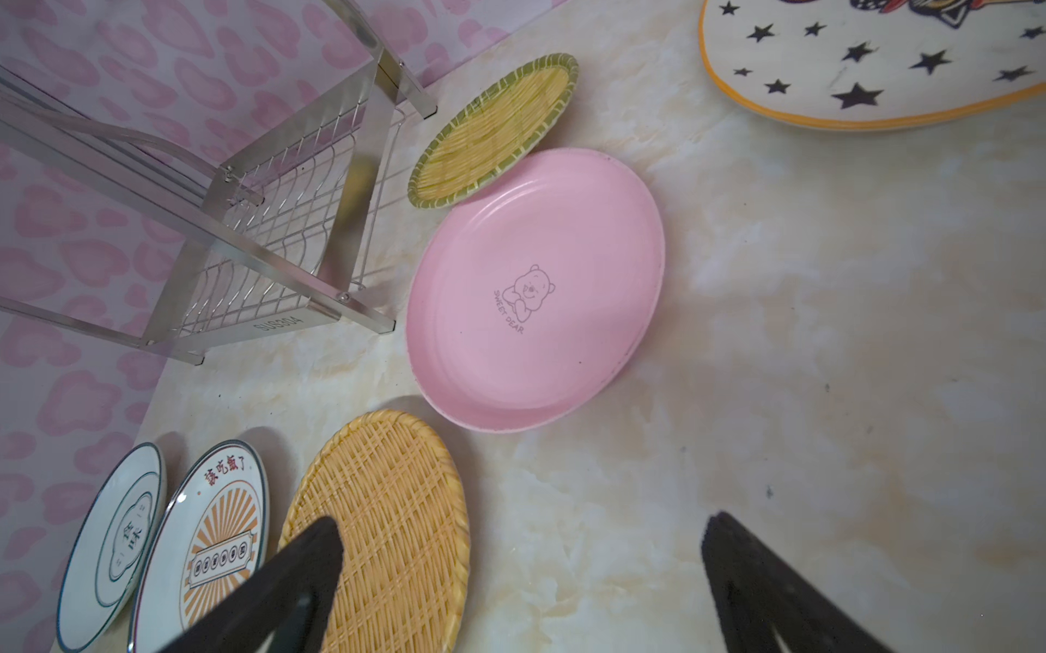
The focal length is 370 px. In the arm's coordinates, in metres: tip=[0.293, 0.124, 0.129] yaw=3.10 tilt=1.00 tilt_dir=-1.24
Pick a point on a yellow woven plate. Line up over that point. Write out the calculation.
Yellow woven plate: at (383, 481)
Where the gripper would land: (636, 526)
Error right in the picture ≈ -0.178 m
Error up in the picture ≈ 0.024 m
Picture right, in the arm's axes = (cos(yaw), sin(yaw)) = (cos(3.10), sin(3.10)) = (-0.999, 0.042)
Picture up, in the arm's axes = (-sin(yaw), cos(yaw)) = (-0.042, -0.999)
Move = error right × picture right + error up × picture up = -0.178 × (-0.999, 0.042) + 0.024 × (-0.042, -0.999) = (0.177, -0.031) m
Target = tip + move = (0.293, 0.124) + (0.177, -0.031) = (0.470, 0.093) m
Distance to move = √(0.177² + (-0.031)²) = 0.180 m
Lined up before the move (within 0.02 m)? 0.180 ≥ 0.02, so no
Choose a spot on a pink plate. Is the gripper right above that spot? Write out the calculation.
Pink plate: at (535, 289)
Where the gripper would land: (636, 526)
Error right in the picture ≈ -0.053 m
Error up in the picture ≈ 0.146 m
Picture right, in the arm's axes = (cos(yaw), sin(yaw)) = (cos(3.10), sin(3.10)) = (-0.999, 0.042)
Picture up, in the arm's axes = (-sin(yaw), cos(yaw)) = (-0.042, -0.999)
Move = error right × picture right + error up × picture up = -0.053 × (-0.999, 0.042) + 0.146 × (-0.042, -0.999) = (0.047, -0.148) m
Target = tip + move = (0.293, 0.124) + (0.047, -0.148) = (0.340, -0.024) m
Distance to move = √(0.047² + (-0.148)²) = 0.155 m
Lined up (within 0.02 m)? 0.155 ≥ 0.02, so no
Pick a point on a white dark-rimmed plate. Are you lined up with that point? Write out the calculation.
White dark-rimmed plate: at (208, 547)
Where the gripper would land: (636, 526)
Error right in the picture ≈ -0.412 m
Error up in the picture ≈ -0.027 m
Picture right, in the arm's axes = (cos(yaw), sin(yaw)) = (cos(3.10), sin(3.10)) = (-0.999, 0.042)
Picture up, in the arm's axes = (-sin(yaw), cos(yaw)) = (-0.042, -0.999)
Move = error right × picture right + error up × picture up = -0.412 × (-0.999, 0.042) + (-0.027) × (-0.042, -0.999) = (0.413, 0.010) m
Target = tip + move = (0.293, 0.124) + (0.413, 0.010) = (0.706, 0.134) m
Distance to move = √(0.413² + 0.010²) = 0.413 m
Lined up (within 0.02 m)? 0.413 ≥ 0.02, so no
